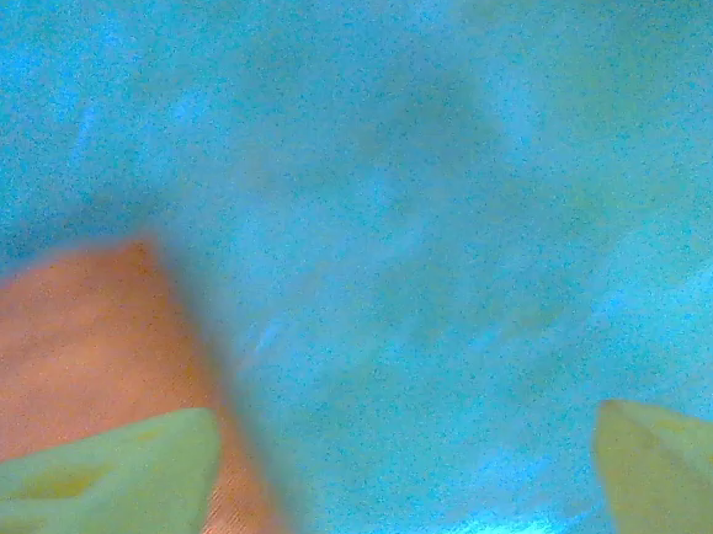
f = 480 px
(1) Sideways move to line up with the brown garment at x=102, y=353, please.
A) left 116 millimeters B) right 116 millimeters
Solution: A) left 116 millimeters
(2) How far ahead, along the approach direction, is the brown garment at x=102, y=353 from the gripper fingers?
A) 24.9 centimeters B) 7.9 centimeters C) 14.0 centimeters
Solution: B) 7.9 centimeters
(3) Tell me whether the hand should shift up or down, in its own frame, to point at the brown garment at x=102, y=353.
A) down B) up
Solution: A) down
